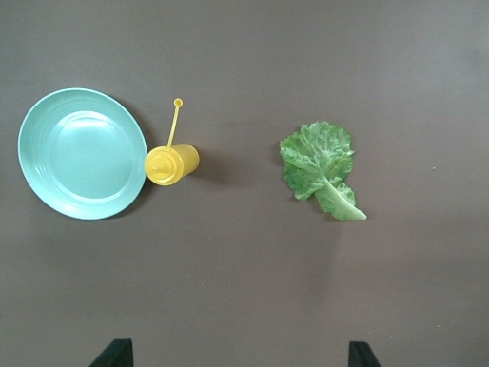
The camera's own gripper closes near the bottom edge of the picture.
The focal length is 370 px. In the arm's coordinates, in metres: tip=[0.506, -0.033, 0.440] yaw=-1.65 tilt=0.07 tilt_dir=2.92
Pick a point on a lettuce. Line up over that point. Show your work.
Lettuce: at (316, 153)
Going straight down, the gripper lands at: (262, 201)
Gap right in the picture: about 0.085 m
Gap up in the picture: about 0.078 m
Picture right, in the arm's axes = (cos(yaw), sin(yaw)) = (cos(-1.65), sin(-1.65)) = (-0.079, -0.997)
Picture up, in the arm's axes = (-sin(yaw), cos(yaw)) = (0.997, -0.079)
Move = gap right * picture right + gap up * picture up = 0.085 * (-0.079, -0.997) + 0.078 * (0.997, -0.079) = (0.071, -0.091) m
New position = tip + move = (0.506, -0.033) + (0.071, -0.091) = (0.577, -0.124) m
Distance to move = sqrt(0.071^2 + (-0.091)^2) = 0.115 m
Lined up before the move (within 0.02 m)? 0.115 >= 0.02, so no
